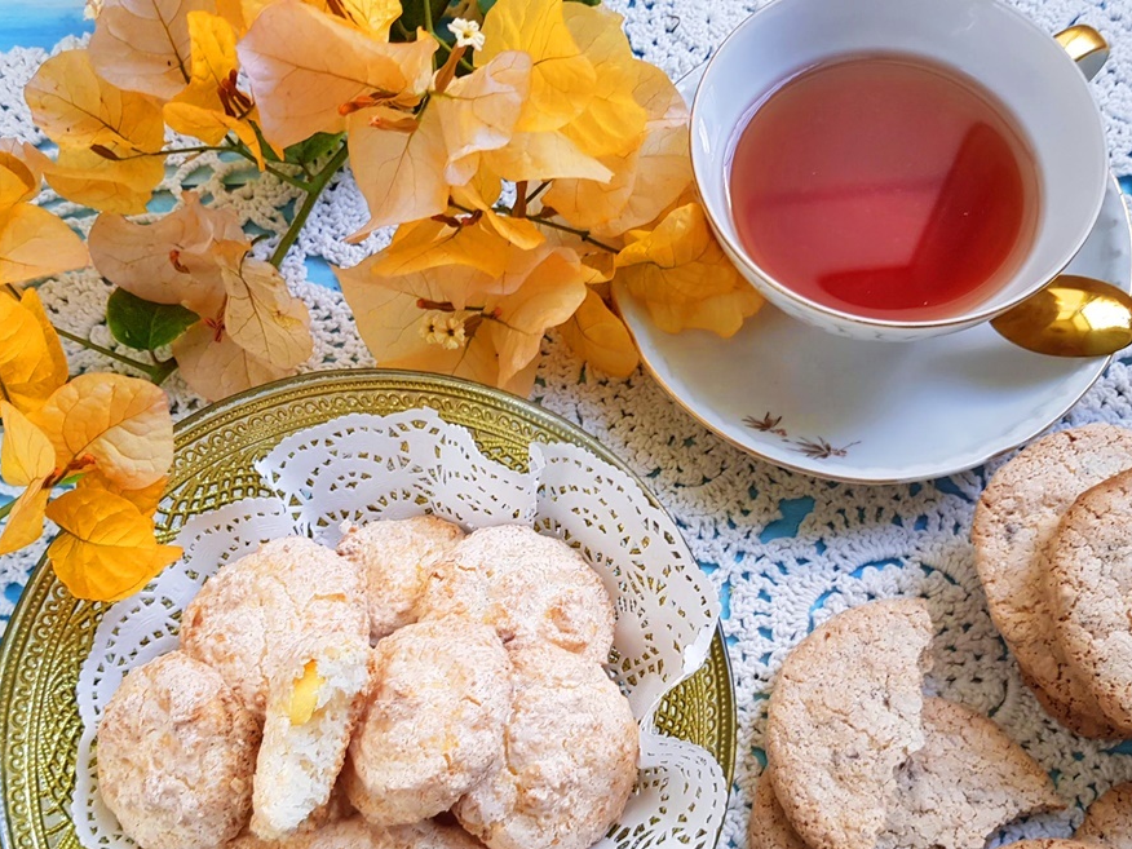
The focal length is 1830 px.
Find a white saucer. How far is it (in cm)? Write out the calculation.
Location: (876, 381)
Opposite edges: (672, 396), (1105, 363)
Span in pixels = sqrt((1105 - 672)^2 + (396 - 363)^2) = 434 px
Actual span ≈ 13.3 cm
Distance = focal length * actual span / span in pixels = 1830 * 13.3 / 434 = 56.1 cm
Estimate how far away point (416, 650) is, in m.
0.462
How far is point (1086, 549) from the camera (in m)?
0.529
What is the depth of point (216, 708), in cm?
46.5
